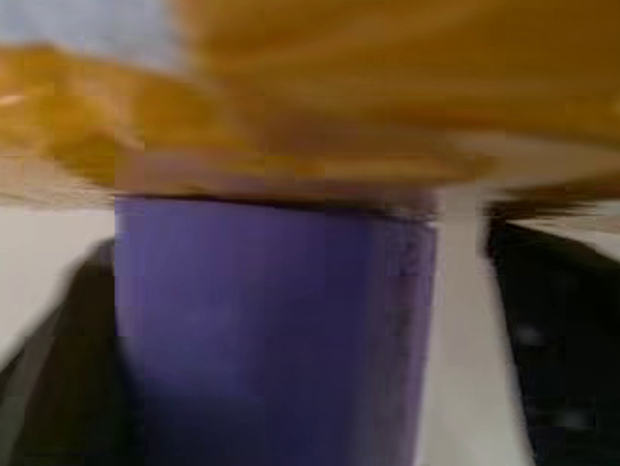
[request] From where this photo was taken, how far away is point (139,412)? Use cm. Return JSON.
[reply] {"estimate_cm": 7.1}
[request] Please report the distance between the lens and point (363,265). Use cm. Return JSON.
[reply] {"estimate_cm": 6.8}
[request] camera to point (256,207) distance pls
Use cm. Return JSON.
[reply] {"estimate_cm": 6.6}
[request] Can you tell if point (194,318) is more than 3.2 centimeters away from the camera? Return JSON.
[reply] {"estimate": true}
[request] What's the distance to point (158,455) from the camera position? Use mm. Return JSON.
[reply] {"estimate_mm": 72}
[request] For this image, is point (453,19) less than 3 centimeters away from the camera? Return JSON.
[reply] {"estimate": false}
